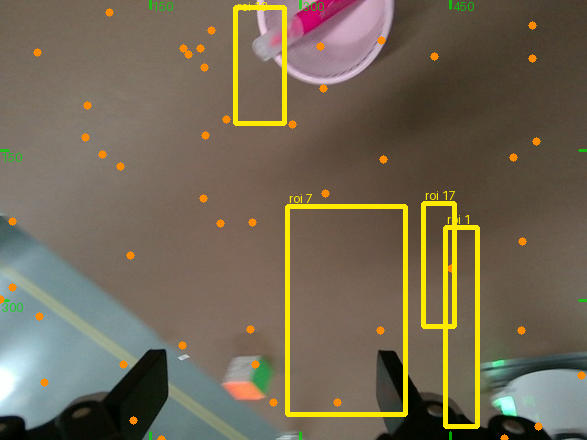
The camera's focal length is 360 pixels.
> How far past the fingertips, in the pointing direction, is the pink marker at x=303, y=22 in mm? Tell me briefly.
99 mm or so.
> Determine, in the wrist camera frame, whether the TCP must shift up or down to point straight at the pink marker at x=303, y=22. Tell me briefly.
Direction: up.
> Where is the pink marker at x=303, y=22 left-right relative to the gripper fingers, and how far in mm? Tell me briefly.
Around 15 mm to the right.
